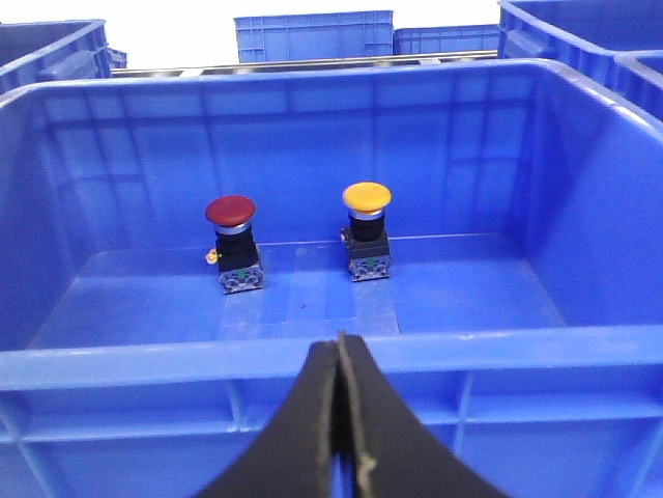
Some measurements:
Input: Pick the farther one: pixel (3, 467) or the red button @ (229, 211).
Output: Of pixel (3, 467) and the red button @ (229, 211), the more remote from the camera is the red button @ (229, 211).
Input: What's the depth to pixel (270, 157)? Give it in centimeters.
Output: From the lens, pixel (270, 157) is about 42.3cm away.
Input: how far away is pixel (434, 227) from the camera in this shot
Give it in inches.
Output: Measured from the camera, pixel (434, 227) is 18.2in away.
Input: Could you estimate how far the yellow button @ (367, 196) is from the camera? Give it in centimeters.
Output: From the lens, the yellow button @ (367, 196) is about 38.8cm away.
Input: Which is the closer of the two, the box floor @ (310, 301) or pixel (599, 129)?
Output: Comparing the box floor @ (310, 301) and pixel (599, 129), the smaller distance from the camera belongs to pixel (599, 129).
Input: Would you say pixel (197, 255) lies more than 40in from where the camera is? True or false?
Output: False
